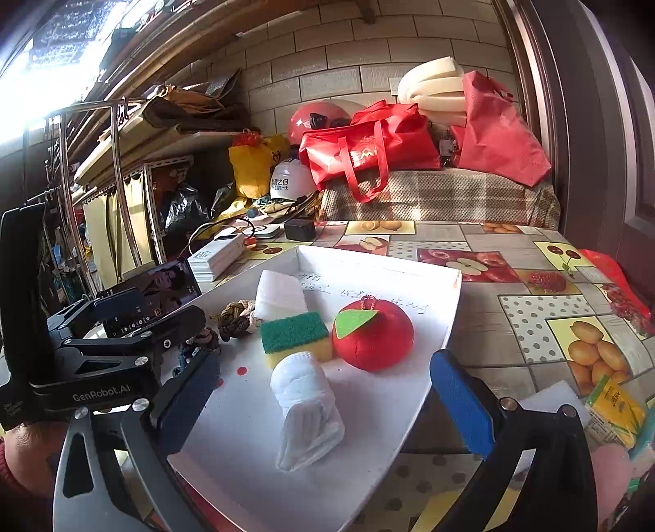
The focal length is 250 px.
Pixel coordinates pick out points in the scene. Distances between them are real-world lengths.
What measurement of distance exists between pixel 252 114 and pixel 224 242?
90.0cm

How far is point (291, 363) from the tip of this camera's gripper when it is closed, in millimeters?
57

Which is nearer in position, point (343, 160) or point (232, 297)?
point (232, 297)

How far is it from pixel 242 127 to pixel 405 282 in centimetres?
102.9

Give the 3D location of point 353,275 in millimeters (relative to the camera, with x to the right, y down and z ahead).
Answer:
(38, -3, 336)

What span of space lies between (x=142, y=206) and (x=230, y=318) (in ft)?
3.228

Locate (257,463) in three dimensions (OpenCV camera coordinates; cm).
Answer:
(-4.5, 12.4, 13.1)

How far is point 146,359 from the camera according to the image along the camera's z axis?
93 millimetres

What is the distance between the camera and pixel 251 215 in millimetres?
844

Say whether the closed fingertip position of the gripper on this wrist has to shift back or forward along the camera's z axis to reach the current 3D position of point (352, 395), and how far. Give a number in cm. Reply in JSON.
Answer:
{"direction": "forward", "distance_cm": 5.1}

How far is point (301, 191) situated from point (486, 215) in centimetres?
61.0

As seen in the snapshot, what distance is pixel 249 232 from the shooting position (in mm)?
609

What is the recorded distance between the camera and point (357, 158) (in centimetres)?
64.2

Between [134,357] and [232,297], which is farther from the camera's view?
[232,297]

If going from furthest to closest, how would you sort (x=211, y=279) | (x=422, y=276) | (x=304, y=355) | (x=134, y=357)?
(x=211, y=279) > (x=422, y=276) > (x=304, y=355) > (x=134, y=357)

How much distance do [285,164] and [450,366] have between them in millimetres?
910

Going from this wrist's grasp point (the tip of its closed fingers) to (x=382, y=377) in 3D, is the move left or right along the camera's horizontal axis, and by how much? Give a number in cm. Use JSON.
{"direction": "right", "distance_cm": 4.6}

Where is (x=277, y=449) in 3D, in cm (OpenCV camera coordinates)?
(-3.2, 11.7, 14.2)

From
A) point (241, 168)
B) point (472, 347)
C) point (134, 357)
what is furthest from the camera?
point (241, 168)

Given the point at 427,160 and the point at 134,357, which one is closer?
the point at 134,357

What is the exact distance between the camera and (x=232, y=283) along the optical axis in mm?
304

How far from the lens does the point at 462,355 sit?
0.667 ft

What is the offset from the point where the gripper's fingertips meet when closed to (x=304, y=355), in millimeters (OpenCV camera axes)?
(-16, 20, 48)

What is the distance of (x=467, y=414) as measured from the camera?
0.230 feet

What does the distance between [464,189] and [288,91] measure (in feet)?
2.856

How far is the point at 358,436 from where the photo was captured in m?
0.148

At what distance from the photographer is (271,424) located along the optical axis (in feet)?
0.528
